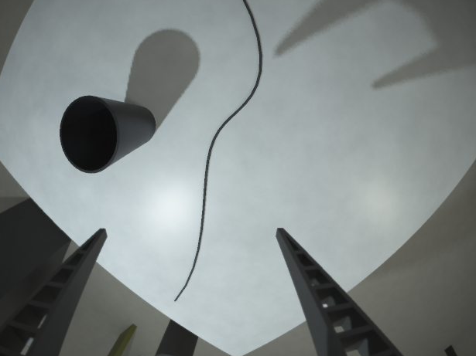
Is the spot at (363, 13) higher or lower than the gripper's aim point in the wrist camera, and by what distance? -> up: 213 millimetres
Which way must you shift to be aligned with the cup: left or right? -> left
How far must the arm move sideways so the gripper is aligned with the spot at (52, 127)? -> left: 254 millimetres
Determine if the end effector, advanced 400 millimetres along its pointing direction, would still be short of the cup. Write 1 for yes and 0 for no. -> 0
